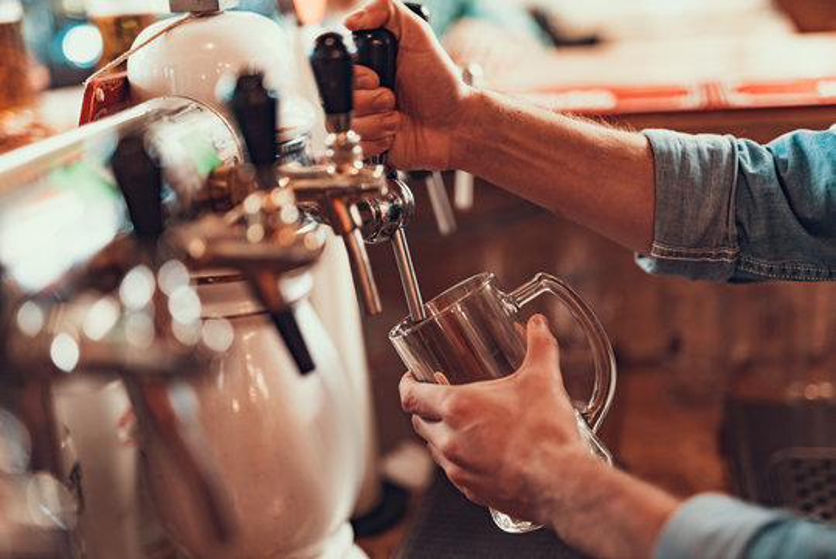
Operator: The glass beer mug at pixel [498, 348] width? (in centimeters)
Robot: 13.8cm.
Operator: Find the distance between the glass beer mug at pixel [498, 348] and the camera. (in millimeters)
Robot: 978mm.
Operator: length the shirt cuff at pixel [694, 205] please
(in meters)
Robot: 0.120m.
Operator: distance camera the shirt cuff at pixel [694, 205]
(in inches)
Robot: 47.2in.
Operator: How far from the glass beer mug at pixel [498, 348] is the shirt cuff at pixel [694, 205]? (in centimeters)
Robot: 30.1cm.
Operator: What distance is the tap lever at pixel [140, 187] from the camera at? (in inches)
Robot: 30.4in.
